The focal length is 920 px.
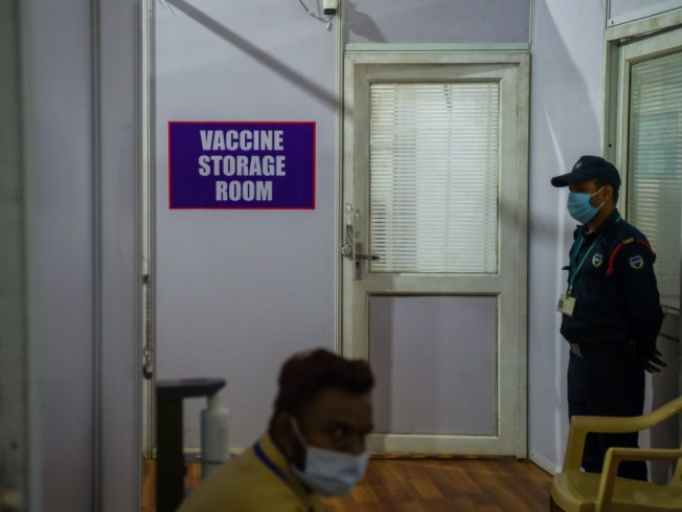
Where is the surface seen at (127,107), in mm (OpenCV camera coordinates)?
(-558, -387, 2393)

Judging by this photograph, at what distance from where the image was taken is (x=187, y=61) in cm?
496

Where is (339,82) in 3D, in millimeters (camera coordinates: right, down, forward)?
(-9, -947, 5024)

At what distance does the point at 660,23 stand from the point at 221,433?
2.92 m

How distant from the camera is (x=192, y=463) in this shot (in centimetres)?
161

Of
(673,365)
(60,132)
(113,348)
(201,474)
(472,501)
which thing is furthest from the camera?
(472,501)

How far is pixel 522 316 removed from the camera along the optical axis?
16.8ft

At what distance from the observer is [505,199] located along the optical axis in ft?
16.8

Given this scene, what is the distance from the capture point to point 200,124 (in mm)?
4972

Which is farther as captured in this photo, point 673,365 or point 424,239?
point 424,239

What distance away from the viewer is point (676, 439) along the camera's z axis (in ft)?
11.6

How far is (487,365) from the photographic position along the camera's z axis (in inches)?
202

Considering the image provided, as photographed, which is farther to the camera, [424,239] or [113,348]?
[424,239]

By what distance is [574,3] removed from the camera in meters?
4.56

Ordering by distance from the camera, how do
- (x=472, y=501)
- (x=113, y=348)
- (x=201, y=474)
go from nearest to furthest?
(x=201, y=474)
(x=113, y=348)
(x=472, y=501)

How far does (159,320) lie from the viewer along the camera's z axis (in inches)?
198

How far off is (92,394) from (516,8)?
3.67m

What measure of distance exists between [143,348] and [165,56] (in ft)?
8.62

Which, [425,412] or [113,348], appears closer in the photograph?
[113,348]

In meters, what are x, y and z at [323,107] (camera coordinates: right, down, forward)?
(-0.09, -0.81, 5.03)

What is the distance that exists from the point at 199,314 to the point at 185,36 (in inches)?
59.3

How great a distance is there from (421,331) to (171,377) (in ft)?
4.57

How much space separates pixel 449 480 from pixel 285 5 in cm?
266
